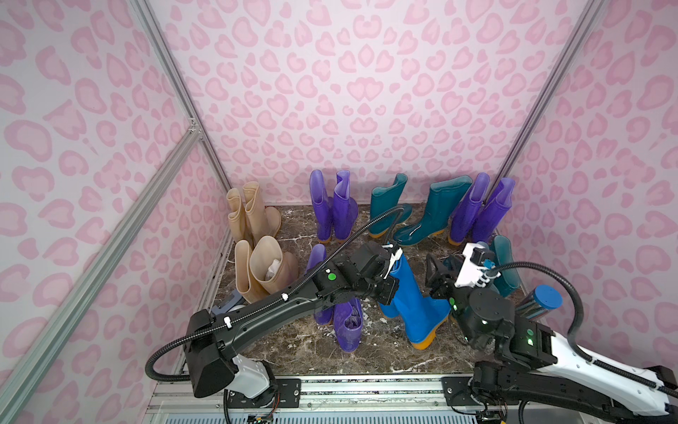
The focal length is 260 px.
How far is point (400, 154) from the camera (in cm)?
108.3
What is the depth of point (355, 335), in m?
0.701
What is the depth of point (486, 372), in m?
0.663
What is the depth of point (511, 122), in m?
0.972
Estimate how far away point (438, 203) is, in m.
0.936
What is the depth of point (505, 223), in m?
1.158
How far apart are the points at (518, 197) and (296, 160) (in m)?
0.922
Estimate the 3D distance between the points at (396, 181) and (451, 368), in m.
0.619
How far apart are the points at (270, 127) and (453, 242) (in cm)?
84.3
